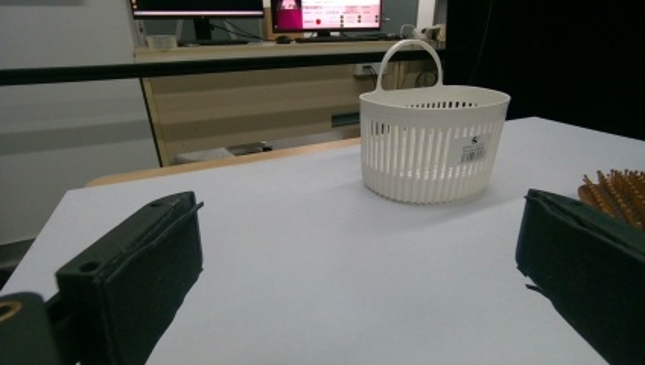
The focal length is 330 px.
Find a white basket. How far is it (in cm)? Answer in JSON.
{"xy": [431, 126], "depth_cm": 30.2}
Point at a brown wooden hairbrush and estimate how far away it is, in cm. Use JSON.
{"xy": [615, 195], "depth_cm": 29.3}
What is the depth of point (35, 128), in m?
1.14
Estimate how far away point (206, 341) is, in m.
0.20
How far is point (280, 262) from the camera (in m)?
0.26
